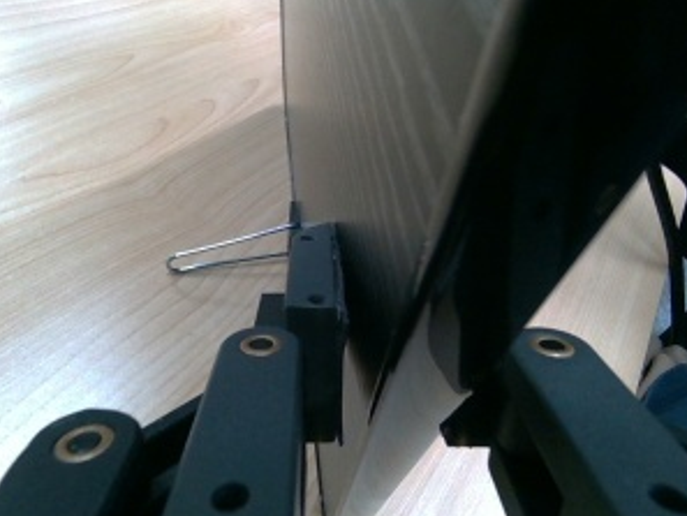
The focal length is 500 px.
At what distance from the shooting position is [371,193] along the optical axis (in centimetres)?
8.0

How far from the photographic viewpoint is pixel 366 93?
8.0 centimetres

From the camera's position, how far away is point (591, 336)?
1.191 feet

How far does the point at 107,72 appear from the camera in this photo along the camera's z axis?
0.33 m

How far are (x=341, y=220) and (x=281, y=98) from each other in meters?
0.30

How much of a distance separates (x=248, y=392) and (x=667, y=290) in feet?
1.65

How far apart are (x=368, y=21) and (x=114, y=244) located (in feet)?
0.74

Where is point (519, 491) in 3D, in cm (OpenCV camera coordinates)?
(2.5, 3.3, 7.2)

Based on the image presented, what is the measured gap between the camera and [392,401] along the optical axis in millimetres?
78

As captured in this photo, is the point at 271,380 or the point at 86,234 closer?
the point at 271,380

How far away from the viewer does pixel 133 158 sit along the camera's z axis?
0.30 m

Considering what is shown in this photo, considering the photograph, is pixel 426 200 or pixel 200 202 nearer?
pixel 426 200

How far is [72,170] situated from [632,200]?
48.6 centimetres

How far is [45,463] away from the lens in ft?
0.18

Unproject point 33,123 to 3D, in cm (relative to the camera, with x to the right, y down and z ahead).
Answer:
(-18.2, -7.9, 28.6)

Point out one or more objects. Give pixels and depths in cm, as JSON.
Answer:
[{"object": "black clip", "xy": [315, 290], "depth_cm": 8.9}]

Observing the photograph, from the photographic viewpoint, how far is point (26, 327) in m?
0.22

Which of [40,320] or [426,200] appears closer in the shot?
[426,200]
